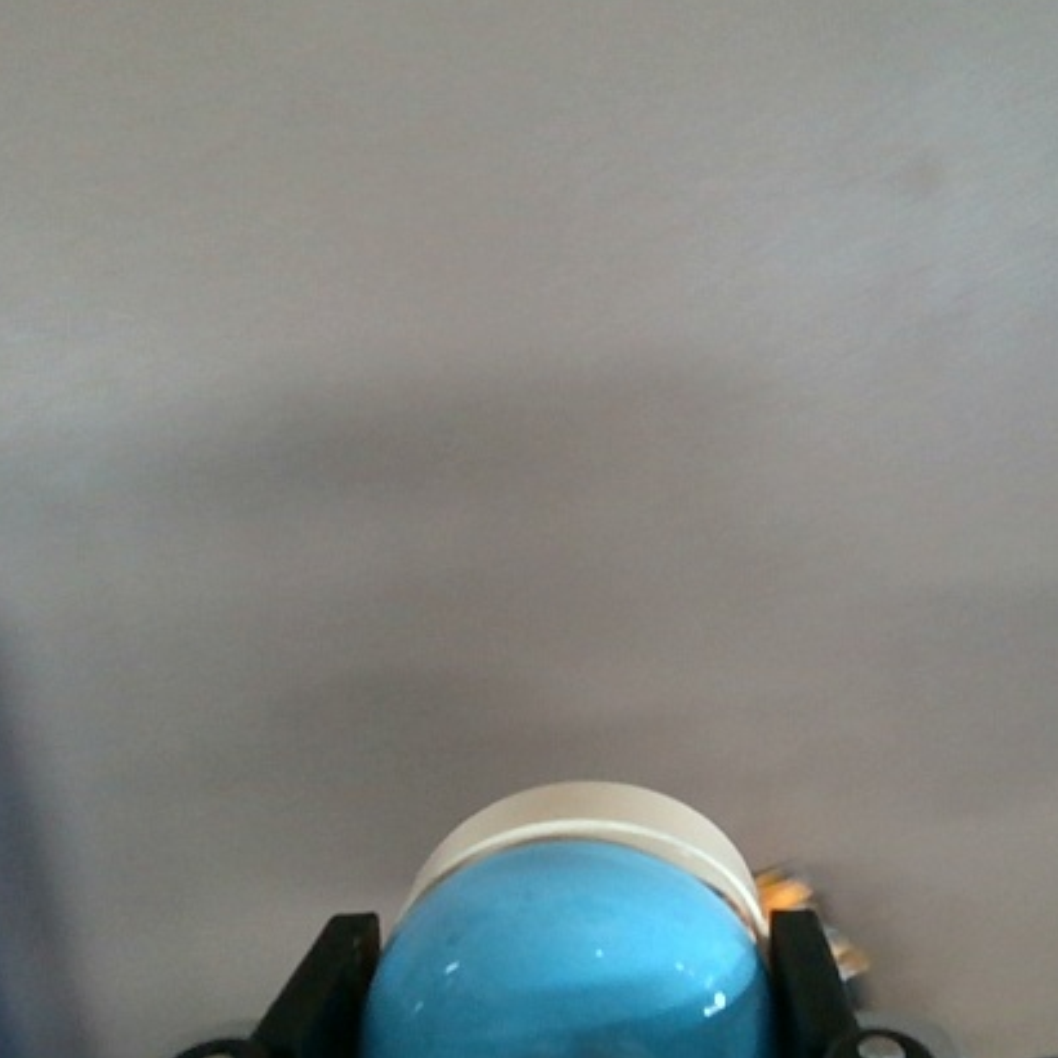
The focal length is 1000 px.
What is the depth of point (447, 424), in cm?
25.9
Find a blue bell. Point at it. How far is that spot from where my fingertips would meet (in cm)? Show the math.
Where the fingertips would meet: at (572, 953), depth ~ 16.4 cm
Blue bell: at (571, 1025), depth ~ 11.9 cm
Ahead = object depth - fingertip depth = 11.9 - 16.4 = -4.5 cm
Right of the fingertips ~ 0.3 cm
Down from the fingertips ~ -0.8 cm
Distance = sqrt(ahead**2 + right**2 + down**2) = sqrt((-4.5)**2 + 0.3**2 + (-0.8)**2) = 4.6 cm
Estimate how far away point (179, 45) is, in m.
0.238
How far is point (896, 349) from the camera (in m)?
0.251
